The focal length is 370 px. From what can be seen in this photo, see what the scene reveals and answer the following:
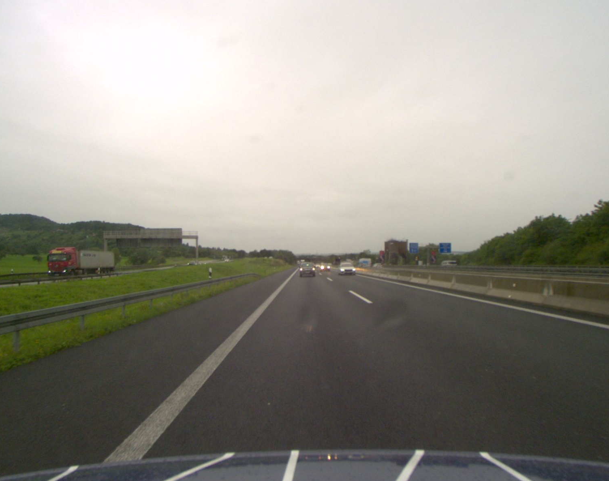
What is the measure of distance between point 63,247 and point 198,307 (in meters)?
42.5

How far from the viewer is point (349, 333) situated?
8473mm

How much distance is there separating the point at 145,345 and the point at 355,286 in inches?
687

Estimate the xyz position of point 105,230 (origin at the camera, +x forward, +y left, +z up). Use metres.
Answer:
(78.68, 43.04, 1.98)

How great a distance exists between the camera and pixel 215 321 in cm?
1070

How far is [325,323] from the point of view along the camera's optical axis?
985 centimetres

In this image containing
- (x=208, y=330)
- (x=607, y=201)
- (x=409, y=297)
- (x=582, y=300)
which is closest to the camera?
(x=208, y=330)

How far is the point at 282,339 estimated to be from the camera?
26.0 ft

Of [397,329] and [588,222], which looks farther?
[588,222]

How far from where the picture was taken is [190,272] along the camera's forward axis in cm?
3620

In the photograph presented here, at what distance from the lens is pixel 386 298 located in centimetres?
1583

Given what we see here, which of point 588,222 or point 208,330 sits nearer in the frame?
point 208,330

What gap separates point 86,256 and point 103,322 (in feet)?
156

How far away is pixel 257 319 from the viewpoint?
1084 cm

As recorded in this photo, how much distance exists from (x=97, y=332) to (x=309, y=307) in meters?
7.04

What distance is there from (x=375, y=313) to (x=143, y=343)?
6.78m

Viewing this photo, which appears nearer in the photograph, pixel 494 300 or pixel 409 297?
pixel 494 300

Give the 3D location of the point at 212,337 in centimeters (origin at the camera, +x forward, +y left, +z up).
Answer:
(827, 212, -225)

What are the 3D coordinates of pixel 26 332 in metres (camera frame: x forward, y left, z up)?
(6.58, 5.14, -1.70)

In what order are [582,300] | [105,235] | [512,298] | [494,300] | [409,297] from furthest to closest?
[105,235] → [409,297] → [494,300] → [512,298] → [582,300]

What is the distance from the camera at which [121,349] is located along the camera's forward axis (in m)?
7.40

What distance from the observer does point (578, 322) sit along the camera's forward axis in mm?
9131

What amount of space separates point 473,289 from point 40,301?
17.1 meters
